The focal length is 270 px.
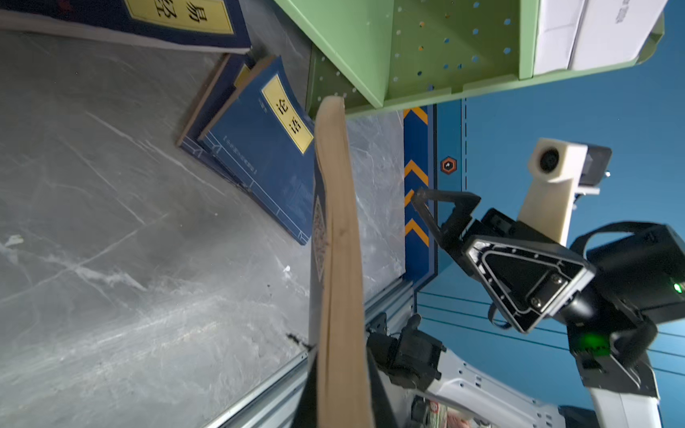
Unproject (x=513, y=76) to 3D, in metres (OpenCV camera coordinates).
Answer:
(0.164, -0.123, 0.256)

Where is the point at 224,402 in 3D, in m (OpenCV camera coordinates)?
(-0.129, 0.193, 0.300)

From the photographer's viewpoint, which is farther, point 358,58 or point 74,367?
point 358,58

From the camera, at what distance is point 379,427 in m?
0.068

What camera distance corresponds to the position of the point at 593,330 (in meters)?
0.270

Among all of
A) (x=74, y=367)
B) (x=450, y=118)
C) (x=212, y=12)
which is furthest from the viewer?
(x=450, y=118)

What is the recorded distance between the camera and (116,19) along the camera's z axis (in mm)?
198

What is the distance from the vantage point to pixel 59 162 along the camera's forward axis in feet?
0.613

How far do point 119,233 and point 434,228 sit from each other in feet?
0.948

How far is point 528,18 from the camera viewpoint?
19.0cm

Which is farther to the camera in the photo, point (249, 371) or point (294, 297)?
point (294, 297)

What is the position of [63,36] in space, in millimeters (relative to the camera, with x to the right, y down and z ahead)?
(-193, -115, 186)

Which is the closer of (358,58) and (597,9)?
(597,9)

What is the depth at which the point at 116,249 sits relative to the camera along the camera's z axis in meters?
0.215

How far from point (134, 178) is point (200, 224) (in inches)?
2.67

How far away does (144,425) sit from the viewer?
0.235m

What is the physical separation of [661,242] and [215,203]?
0.401m

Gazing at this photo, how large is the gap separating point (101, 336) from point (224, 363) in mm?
122

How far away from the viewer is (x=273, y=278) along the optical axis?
1.162 feet

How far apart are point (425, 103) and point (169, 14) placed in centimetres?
26.1

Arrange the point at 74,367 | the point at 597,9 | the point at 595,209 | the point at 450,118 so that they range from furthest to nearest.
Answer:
the point at 450,118
the point at 595,209
the point at 74,367
the point at 597,9

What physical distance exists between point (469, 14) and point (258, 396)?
483 millimetres

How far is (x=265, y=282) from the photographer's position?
0.343 metres
